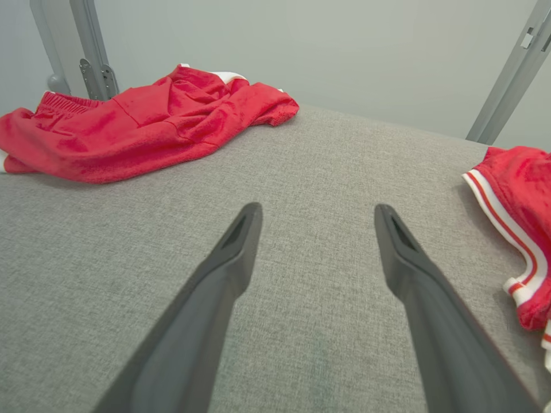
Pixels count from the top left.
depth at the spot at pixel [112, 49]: 74.8 centimeters
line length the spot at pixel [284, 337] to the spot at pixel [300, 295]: 2.7 centimeters
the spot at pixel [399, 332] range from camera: 15.7 centimeters
